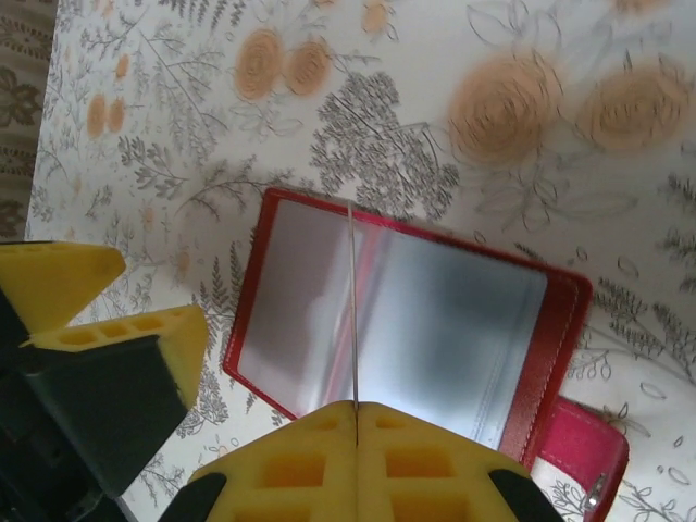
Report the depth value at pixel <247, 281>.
23.1 centimeters.
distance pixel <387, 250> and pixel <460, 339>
4.8 centimeters.
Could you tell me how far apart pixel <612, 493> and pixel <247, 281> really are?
18.1 centimeters.
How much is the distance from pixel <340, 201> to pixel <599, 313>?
11.5 centimeters.
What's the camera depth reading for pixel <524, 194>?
14.8 centimeters.
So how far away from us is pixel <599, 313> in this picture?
13.3 centimeters.
